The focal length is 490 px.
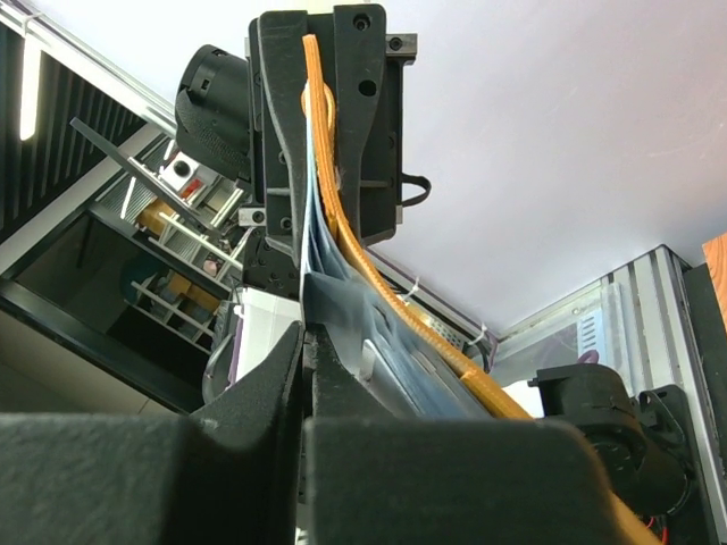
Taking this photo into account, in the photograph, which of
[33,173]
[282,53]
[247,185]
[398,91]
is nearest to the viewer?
[282,53]

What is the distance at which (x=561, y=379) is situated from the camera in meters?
0.429

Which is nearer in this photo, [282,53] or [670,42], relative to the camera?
[282,53]

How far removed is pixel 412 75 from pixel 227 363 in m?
0.418

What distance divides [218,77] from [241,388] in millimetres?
245

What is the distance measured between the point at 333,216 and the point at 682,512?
44.8cm

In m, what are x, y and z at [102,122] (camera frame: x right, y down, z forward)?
(-2.255, -1.303, 4.046)

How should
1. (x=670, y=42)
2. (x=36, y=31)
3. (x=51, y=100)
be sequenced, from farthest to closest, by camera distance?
(x=51, y=100) > (x=36, y=31) > (x=670, y=42)

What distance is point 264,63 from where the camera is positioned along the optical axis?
19.8 centimetres

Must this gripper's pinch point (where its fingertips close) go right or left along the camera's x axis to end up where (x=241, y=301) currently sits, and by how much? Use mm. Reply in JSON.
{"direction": "left", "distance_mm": 78}

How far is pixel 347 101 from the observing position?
0.190 m

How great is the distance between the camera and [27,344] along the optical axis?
376.0 centimetres

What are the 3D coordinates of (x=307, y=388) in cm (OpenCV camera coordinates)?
(-1.1, 2.3, 9.7)

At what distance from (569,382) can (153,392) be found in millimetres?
4046

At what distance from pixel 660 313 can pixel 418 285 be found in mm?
332

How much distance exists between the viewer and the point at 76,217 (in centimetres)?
399.1

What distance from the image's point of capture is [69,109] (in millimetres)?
3513

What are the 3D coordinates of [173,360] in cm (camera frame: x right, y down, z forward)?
(-167.6, 77.5, 418.8)

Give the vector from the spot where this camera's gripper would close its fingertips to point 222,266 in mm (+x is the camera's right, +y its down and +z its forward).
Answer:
(-1272, -76, 4219)

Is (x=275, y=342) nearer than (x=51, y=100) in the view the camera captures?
Yes

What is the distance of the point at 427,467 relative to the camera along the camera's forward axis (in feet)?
0.106

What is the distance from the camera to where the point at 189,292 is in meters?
4.370

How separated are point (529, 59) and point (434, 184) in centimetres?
19.4

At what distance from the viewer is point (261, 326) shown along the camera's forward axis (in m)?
0.373

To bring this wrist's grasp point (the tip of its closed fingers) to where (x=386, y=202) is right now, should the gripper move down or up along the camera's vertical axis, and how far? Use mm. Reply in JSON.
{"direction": "up", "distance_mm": 51}

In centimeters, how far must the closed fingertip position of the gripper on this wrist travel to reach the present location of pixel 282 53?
11.9

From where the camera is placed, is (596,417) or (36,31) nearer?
(596,417)
